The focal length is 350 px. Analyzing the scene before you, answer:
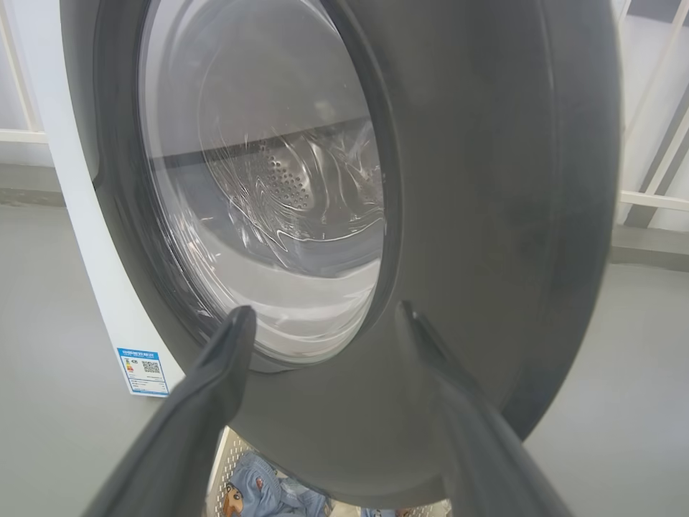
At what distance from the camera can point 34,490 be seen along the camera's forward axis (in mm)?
454

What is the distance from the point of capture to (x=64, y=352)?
0.658 meters

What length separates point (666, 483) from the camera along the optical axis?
1.816 feet

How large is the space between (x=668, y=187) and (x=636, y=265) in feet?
0.935

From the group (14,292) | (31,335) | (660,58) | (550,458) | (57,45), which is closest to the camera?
(57,45)

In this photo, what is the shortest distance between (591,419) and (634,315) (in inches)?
18.59

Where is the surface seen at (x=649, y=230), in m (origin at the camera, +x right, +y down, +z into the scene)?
(1.148, -0.106, 1.331)

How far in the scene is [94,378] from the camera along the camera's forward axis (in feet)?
2.019

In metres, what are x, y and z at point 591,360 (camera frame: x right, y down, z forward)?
(0.541, 0.225, 0.787)

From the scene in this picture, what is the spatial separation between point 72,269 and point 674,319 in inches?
62.81

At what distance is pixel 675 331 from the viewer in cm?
90.6

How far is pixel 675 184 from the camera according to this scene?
1176 millimetres

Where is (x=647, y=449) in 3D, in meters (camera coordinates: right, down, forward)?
(0.522, 0.328, 0.606)

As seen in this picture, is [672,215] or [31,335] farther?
[672,215]

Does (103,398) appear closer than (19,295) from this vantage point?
Yes

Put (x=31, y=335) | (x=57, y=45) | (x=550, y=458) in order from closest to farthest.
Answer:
(x=57, y=45) < (x=550, y=458) < (x=31, y=335)

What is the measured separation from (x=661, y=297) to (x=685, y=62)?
2.272ft

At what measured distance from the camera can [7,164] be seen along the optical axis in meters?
1.187

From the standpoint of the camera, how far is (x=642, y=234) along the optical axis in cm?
128.8

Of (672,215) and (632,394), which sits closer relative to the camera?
(632,394)

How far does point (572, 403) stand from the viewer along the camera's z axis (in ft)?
2.231

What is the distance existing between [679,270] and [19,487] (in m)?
1.773

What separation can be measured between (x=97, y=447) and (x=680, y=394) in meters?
1.075
